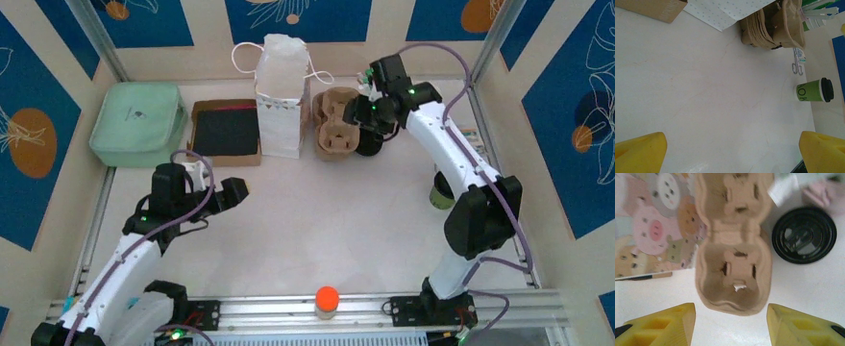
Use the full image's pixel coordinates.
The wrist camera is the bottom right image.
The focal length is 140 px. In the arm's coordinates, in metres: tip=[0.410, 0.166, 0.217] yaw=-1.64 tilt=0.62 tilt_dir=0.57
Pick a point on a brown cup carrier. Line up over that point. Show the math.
Brown cup carrier: pixel (734, 270)
Spot straight below the gripper: (757, 288)
Offset right in the image: about -0.045 m
Offset up in the image: about 0.019 m
Image right, in the arm's axes = (cos(yaw), sin(yaw)) = (cos(-1.64), sin(-1.64)) = (-0.069, -0.998)
Image up, in the arm's axes = (-sin(yaw), cos(yaw)) = (0.998, -0.069)
Move = offset right * image right + offset up * image up = -0.045 * (-0.069, -0.998) + 0.019 * (0.998, -0.069) = (0.022, 0.044) m
New position = tip + move = (0.410, 0.166) + (0.022, 0.044) = (0.432, 0.210) m
Distance to move = sqrt(0.022^2 + 0.044^2) = 0.049 m
Lined up before moving (within 0.02 m)? 0.049 >= 0.02, so no
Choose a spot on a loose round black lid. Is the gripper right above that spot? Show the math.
Loose round black lid: pixel (804, 234)
Spot straight below the gripper: (757, 288)
Offset right in the image: about 0.058 m
Offset up in the image: about 0.077 m
Image right, in the arm's axes = (cos(yaw), sin(yaw)) = (cos(-1.64), sin(-1.64)) = (-0.069, -0.998)
Image up, in the arm's axes = (-sin(yaw), cos(yaw)) = (0.998, -0.069)
Move = offset right * image right + offset up * image up = 0.058 * (-0.069, -0.998) + 0.077 * (0.998, -0.069) = (0.073, -0.063) m
New position = tip + move = (0.410, 0.166) + (0.073, -0.063) = (0.483, 0.103) m
Distance to move = sqrt(0.073^2 + (-0.063)^2) = 0.096 m
Lined up (within 0.02 m)? 0.096 >= 0.02, so no
